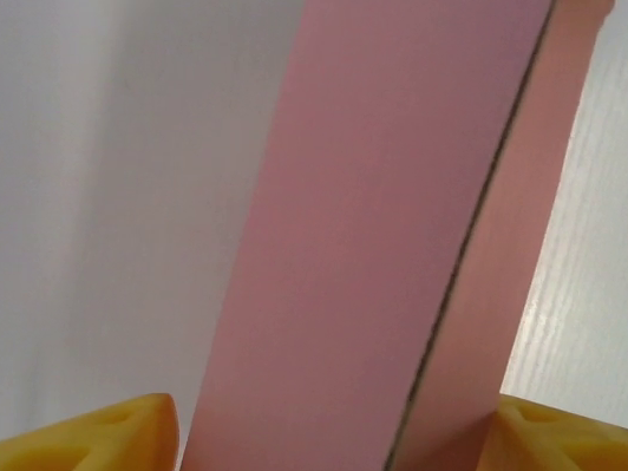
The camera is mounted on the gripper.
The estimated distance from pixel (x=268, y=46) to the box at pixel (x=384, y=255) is 123 mm.
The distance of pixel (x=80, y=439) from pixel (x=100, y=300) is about 114 mm.
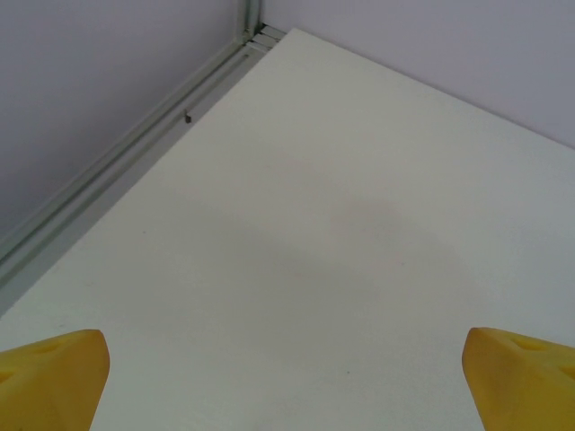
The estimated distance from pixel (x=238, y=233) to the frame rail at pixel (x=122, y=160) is 178 mm.
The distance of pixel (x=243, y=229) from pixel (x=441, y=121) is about 342 mm.
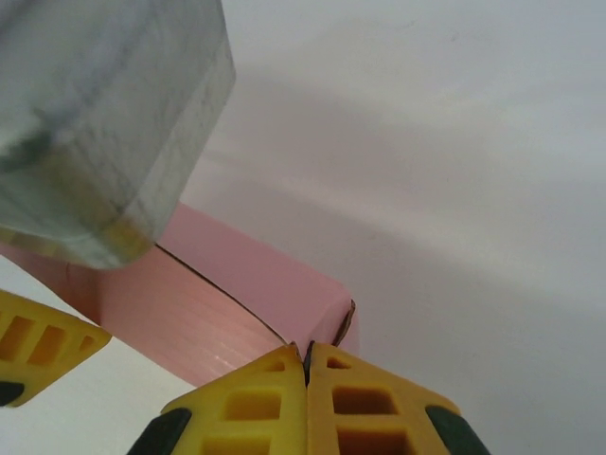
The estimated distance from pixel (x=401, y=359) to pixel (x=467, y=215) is 96 mm.
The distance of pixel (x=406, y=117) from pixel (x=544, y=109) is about 93 mm.
